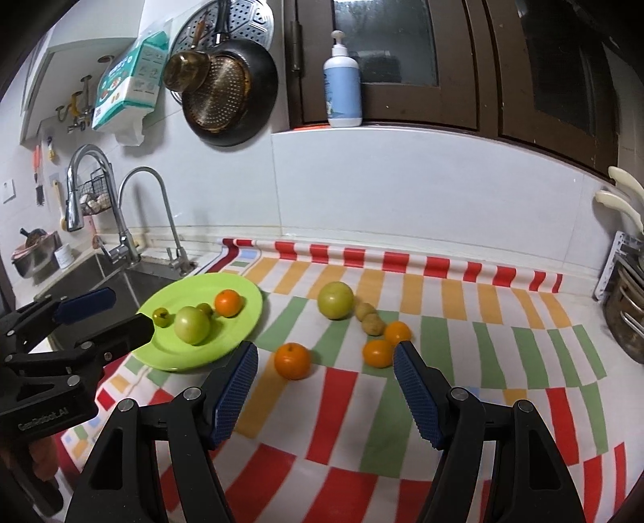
In this picture, how far from the camera is the lone orange at (x=293, y=360)? Use a full sentence.
Answer: Along the camera's viewing axis, the lone orange at (x=293, y=360) is 24.1 cm out.
Give me the range from the camera to the green plate at (x=242, y=322). Use a full sentence.
Answer: Along the camera's viewing axis, the green plate at (x=242, y=322) is 31.5 cm out.
the depth at point (x=336, y=441)? Tell me briefly.
Answer: Point (x=336, y=441) lies at roughly 18.8 cm from the camera.
Is point (x=211, y=427) more distant from the camera than 13 cm? Reply YES or NO.
Answer: NO
Estimate how far from the lens point (x=210, y=207) is. Tell me briefly.
Answer: The scene depth at point (x=210, y=207) is 51.2 cm.
Measure the straight-line distance from the green plate at (x=242, y=322) to point (x=113, y=297). Use a full sentence.
Answer: Measured point to point, the green plate at (x=242, y=322) and point (x=113, y=297) are 18.5 cm apart.
